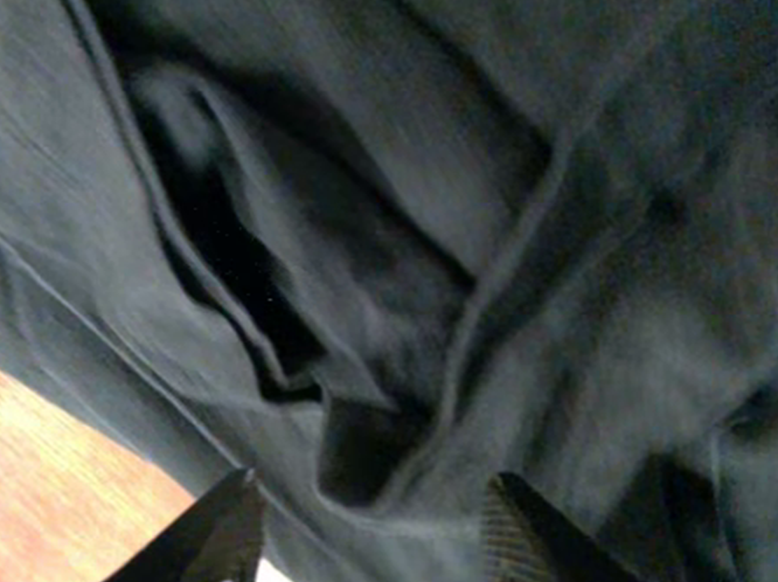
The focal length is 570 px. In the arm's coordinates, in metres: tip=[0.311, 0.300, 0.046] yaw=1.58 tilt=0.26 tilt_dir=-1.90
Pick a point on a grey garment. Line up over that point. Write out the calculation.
Grey garment: at (401, 238)
Spot straight below the gripper: (416, 377)
Error right in the picture: about -0.006 m
Error up in the picture: about 0.033 m
Picture right, in the arm's axes = (cos(yaw), sin(yaw)) = (cos(1.58), sin(1.58)) = (-0.009, 1.000)
Picture up, in the arm's axes = (-sin(yaw), cos(yaw)) = (-1.000, -0.009)
Move = error right * picture right + error up * picture up = -0.006 * (-0.009, 1.000) + 0.033 * (-1.000, -0.009) = (-0.033, -0.006) m
New position = tip + move = (0.311, 0.300) + (-0.033, -0.006) = (0.278, 0.294) m
Distance to move = sqrt((-0.033)^2 + (-0.006)^2) = 0.034 m
Lined up to begin with (within 0.02 m)? 0.034 >= 0.02, so no
